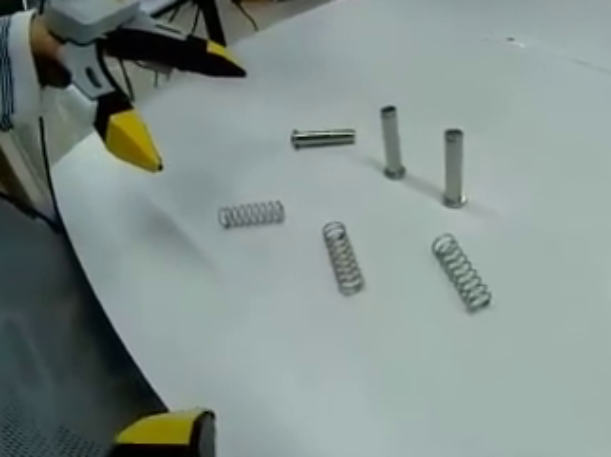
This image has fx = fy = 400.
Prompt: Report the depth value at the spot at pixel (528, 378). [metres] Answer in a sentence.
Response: The distance between the lens and the spot at pixel (528, 378) is 0.170 metres.

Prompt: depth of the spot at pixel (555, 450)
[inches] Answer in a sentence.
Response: The camera is separated from the spot at pixel (555, 450) by 5.5 inches.

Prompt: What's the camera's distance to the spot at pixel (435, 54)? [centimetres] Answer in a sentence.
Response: Relative to the camera, the spot at pixel (435, 54) sits at a depth of 48.2 centimetres.

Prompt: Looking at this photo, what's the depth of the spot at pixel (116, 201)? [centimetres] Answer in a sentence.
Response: The camera is separated from the spot at pixel (116, 201) by 41.0 centimetres.

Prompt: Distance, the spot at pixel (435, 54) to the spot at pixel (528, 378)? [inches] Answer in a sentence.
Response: The Euclidean distance from the spot at pixel (435, 54) to the spot at pixel (528, 378) measures 17.5 inches.

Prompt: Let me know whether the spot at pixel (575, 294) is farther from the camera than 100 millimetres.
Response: yes

